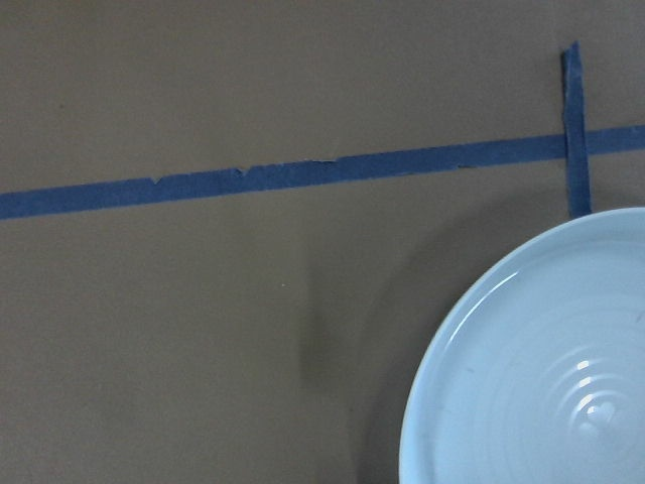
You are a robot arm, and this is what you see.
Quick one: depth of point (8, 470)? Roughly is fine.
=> approx. 19 cm
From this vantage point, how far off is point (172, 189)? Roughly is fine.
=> approx. 19 cm
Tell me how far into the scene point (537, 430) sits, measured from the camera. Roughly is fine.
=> approx. 19 cm
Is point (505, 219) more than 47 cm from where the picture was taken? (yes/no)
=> no
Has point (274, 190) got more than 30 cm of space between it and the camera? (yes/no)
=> no
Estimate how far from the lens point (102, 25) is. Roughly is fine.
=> approx. 18 cm
